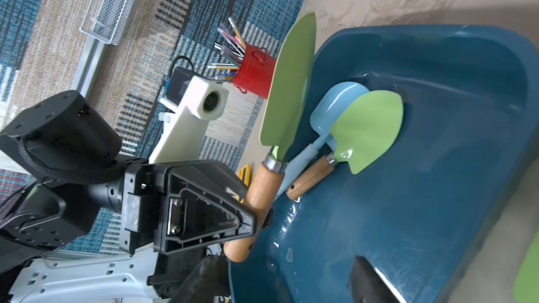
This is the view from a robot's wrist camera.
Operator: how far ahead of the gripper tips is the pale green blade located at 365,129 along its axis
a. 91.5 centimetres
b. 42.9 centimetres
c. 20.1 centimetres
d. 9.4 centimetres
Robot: c
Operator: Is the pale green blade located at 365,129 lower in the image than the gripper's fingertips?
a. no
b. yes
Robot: a
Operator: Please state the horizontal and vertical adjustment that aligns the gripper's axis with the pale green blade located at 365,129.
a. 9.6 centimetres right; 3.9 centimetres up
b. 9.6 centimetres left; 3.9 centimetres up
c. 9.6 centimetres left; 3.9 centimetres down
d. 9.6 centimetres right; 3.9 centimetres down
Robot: d
